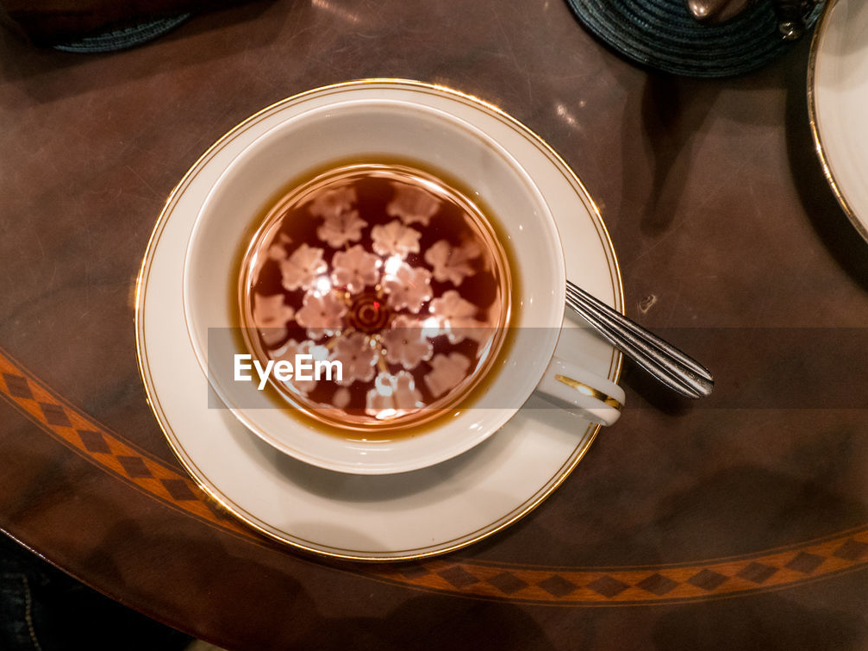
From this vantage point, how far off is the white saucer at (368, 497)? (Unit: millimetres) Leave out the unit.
228
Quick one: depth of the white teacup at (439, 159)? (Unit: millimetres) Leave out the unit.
222
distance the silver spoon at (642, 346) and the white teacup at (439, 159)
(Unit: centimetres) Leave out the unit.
8.0
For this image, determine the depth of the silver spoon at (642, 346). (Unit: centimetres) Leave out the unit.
22.1
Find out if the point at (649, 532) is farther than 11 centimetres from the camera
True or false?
True
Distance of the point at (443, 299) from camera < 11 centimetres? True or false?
False
